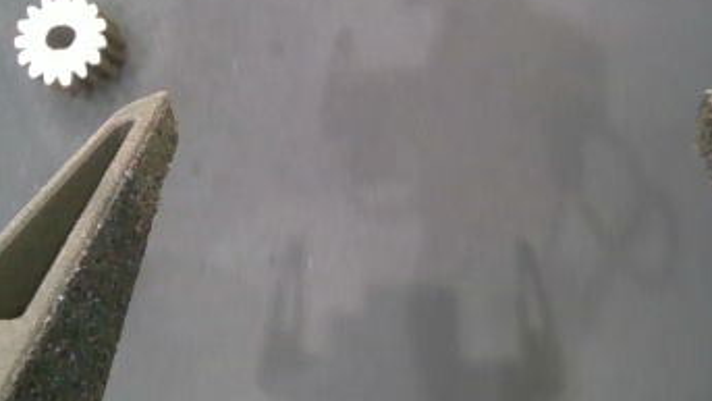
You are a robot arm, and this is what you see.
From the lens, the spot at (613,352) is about 30.1 centimetres away.
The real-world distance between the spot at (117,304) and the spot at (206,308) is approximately 21.5 centimetres.
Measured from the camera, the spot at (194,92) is 32.2 centimetres away.
